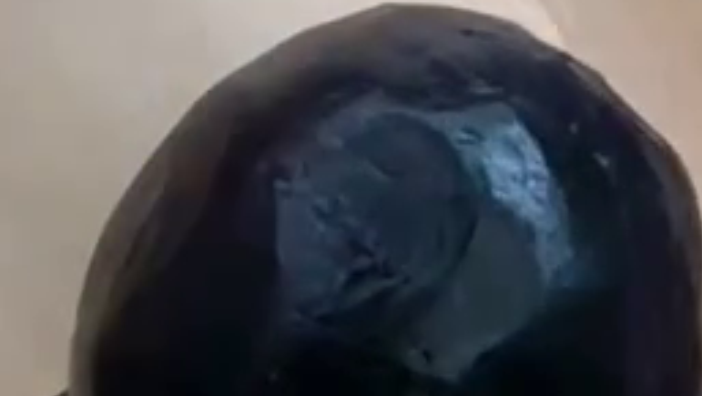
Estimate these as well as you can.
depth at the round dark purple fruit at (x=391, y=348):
7.3 centimeters
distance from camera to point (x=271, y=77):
8.4 centimeters
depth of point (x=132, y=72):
20.3 centimeters
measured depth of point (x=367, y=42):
8.4 centimeters
